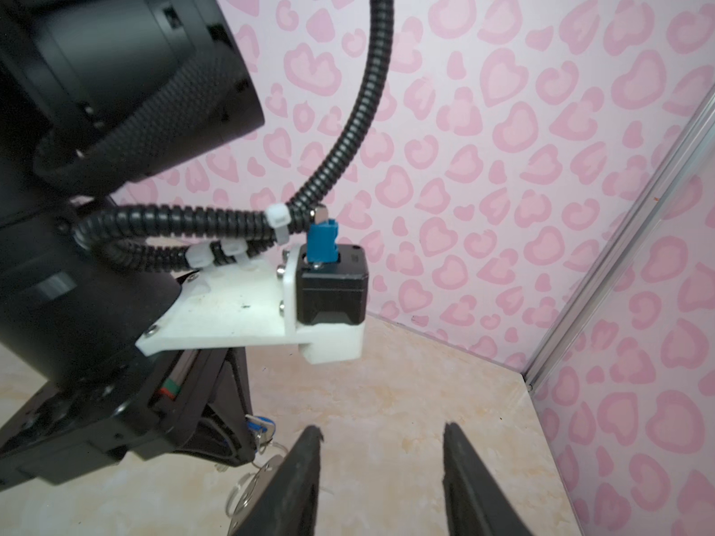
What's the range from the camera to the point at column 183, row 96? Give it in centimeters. Close to 10.2 cm.
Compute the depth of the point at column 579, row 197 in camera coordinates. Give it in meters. Its depth is about 0.491 m.
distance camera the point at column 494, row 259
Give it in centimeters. The point at column 494, row 259 sits about 56.4 cm away.
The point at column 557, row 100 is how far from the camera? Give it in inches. That's 17.7 in.
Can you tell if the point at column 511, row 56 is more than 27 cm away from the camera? Yes.
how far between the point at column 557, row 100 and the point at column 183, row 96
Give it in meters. It's about 0.545 m.
